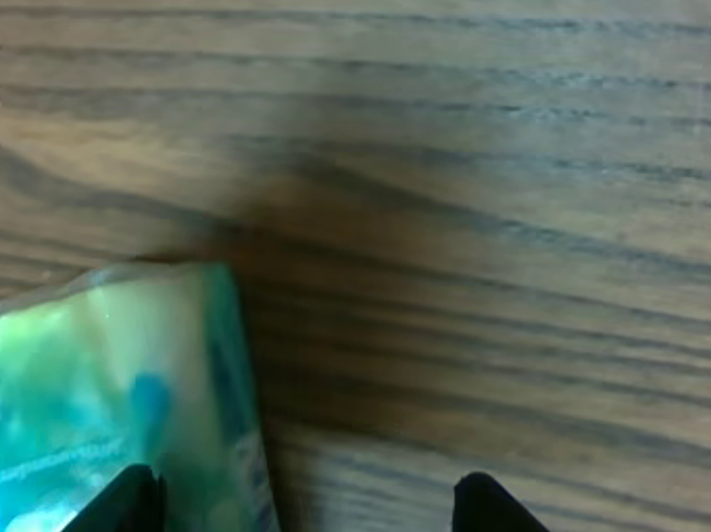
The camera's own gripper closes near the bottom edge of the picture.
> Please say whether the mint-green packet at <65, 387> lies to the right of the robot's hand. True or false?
False
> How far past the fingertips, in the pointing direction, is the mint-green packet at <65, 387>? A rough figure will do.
0.01 meters
